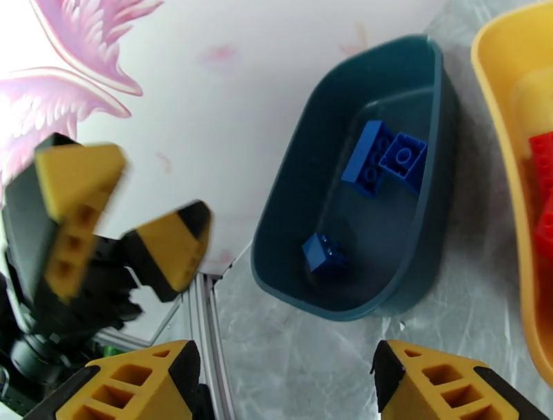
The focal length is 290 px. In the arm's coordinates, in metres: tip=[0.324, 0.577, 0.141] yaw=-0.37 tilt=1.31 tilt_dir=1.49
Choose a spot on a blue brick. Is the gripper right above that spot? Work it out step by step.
Blue brick: at (325, 257)
Going straight down, the gripper lands at: (425, 367)
Error right in the picture ≈ -0.052 m
Error up in the picture ≈ 0.100 m
Picture right, in the arm's axes = (cos(yaw), sin(yaw)) = (cos(-0.37), sin(-0.37)) = (0.932, -0.362)
Picture up, in the arm's axes = (-sin(yaw), cos(yaw)) = (0.362, 0.932)
Move = error right × picture right + error up × picture up = -0.052 × (0.932, -0.362) + 0.100 × (0.362, 0.932) = (-0.012, 0.112) m
New position = tip + move = (0.324, 0.577) + (-0.012, 0.112) = (0.312, 0.689) m
Length of the move = √((-0.012)² + 0.112²) = 0.113 m
Lined up (within 0.02 m)? 0.113 ≥ 0.02, so no
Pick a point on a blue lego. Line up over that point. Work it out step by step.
Blue lego: at (361, 173)
Going straight down, the gripper lands at: (425, 367)
Error right in the picture ≈ -0.003 m
Error up in the picture ≈ 0.164 m
Picture right, in the arm's axes = (cos(yaw), sin(yaw)) = (cos(-0.37), sin(-0.37)) = (0.932, -0.362)
Picture up, in the arm's axes = (-sin(yaw), cos(yaw)) = (0.362, 0.932)
Move = error right × picture right + error up × picture up = -0.003 × (0.932, -0.362) + 0.164 × (0.362, 0.932) = (0.057, 0.154) m
New position = tip + move = (0.324, 0.577) + (0.057, 0.154) = (0.381, 0.731) m
Length of the move = √(0.057² + 0.154²) = 0.164 m
Already lined up (within 0.02 m)? 0.164 ≥ 0.02, so no
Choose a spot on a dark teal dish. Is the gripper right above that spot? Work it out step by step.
Dark teal dish: at (396, 83)
Going straight down, the gripper lands at: (425, 367)
Error right in the picture ≈ 0.066 m, ignoring height (the point only appears left of the landing spot because of the viewpoint)
Error up in the picture ≈ 0.252 m
Picture right, in the arm's axes = (cos(yaw), sin(yaw)) = (cos(-0.37), sin(-0.37)) = (0.932, -0.362)
Picture up, in the arm's axes = (-sin(yaw), cos(yaw)) = (0.362, 0.932)
Move = error right × picture right + error up × picture up = 0.066 × (0.932, -0.362) + 0.252 × (0.362, 0.932) = (0.153, 0.211) m
New position = tip + move = (0.324, 0.577) + (0.153, 0.211) = (0.477, 0.788) m
Length of the move = √(0.153² + 0.211²) = 0.261 m
Lined up (within 0.02 m)? 0.261 ≥ 0.02, so no
